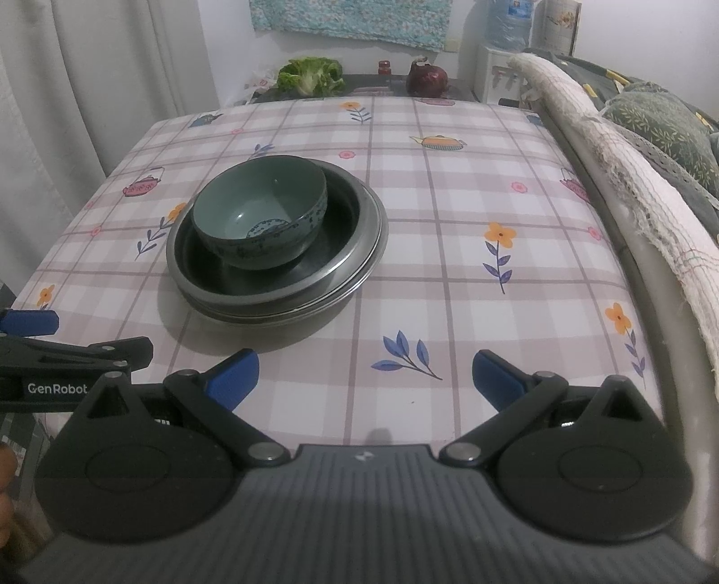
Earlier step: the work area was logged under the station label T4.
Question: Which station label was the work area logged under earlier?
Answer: T4

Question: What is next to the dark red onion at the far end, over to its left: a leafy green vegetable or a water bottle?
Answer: A leafy green vegetable

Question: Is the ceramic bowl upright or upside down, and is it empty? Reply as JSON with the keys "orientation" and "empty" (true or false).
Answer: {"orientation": "upright", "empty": true}

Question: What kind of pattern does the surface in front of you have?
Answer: Plaid with flowers and leaves

Question: How far is the spot at pixel <326, 320> beyond the spot at pixel <263, 240> as seen from the camera?
Answer: By about 3.9 centimetres.

Question: Tell me which of the spot at pixel <583, 350> and the spot at pixel <439, 94> sits nearer to the lens.
Answer: The spot at pixel <583, 350> is in front.

